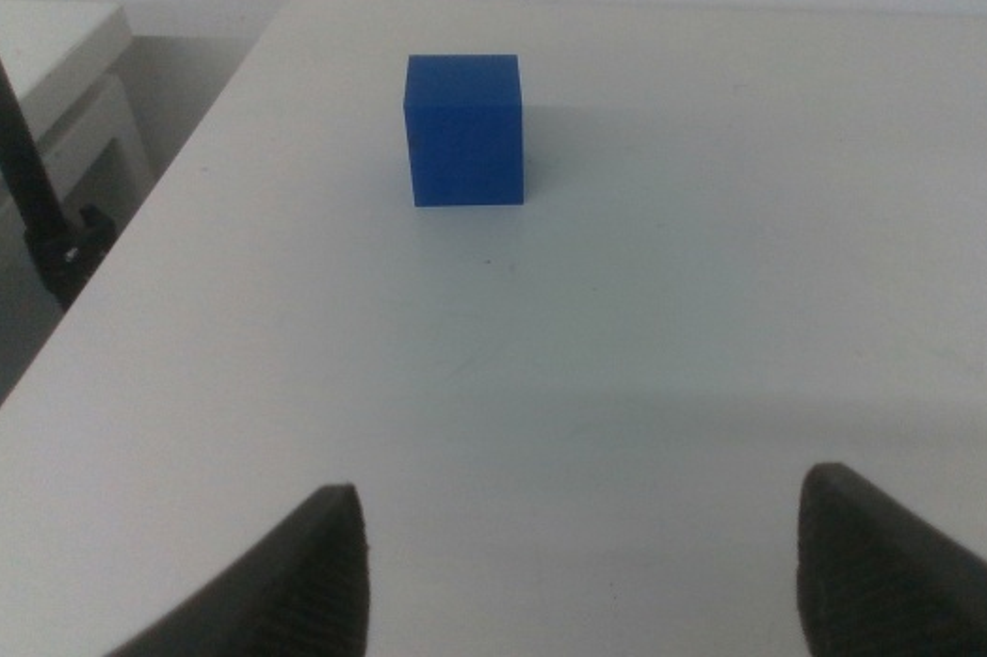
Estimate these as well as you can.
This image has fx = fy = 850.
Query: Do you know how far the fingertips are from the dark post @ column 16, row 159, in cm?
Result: about 43.6cm
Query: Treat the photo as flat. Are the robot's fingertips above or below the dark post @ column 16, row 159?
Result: below
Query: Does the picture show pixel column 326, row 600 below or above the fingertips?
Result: below
